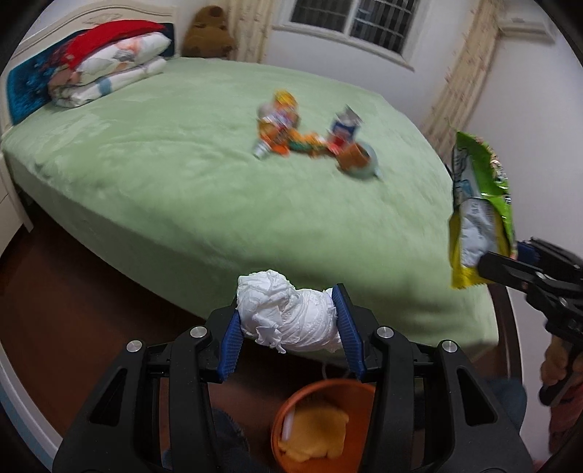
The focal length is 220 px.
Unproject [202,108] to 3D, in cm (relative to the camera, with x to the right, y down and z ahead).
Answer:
(-23.2, -32.7, 47.5)

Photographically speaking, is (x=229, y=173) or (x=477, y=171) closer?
(x=477, y=171)

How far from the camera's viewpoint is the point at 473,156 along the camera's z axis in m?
0.11

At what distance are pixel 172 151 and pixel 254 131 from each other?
16.9 cm

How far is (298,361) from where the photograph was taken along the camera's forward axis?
23.57 inches

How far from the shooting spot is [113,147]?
298 millimetres

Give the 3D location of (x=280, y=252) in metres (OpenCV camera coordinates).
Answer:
(-0.014, 0.017, 0.240)

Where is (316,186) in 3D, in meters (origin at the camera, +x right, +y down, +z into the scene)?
(0.033, -0.071, 0.310)

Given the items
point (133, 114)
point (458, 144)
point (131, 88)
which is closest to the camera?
point (458, 144)

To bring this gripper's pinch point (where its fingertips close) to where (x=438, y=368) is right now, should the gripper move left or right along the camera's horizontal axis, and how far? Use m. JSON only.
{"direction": "right", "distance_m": 0.050}

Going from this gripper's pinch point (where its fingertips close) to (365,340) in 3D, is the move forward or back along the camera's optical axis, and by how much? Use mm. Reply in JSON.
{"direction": "back", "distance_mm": 59}

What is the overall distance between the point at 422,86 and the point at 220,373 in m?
2.62

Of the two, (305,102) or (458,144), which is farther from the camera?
(305,102)

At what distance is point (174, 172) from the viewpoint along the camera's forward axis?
278 millimetres

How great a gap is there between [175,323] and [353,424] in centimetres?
59.1

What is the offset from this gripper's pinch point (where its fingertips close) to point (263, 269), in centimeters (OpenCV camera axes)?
(-3.2, 0.2, 11.7)

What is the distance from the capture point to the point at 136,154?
0.29 metres

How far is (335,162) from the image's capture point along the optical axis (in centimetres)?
37.5

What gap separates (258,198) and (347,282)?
14.5cm

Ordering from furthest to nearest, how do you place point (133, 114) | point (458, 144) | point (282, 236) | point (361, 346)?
point (133, 114)
point (282, 236)
point (458, 144)
point (361, 346)

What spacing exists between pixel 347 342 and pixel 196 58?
2.29 m

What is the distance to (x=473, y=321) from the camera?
244mm

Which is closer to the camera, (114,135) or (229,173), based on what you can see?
(229,173)

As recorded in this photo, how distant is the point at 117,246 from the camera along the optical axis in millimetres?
306

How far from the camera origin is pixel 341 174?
35.1 cm

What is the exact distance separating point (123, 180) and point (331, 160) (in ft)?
1.14

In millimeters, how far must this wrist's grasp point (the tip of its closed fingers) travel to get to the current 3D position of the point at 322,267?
112
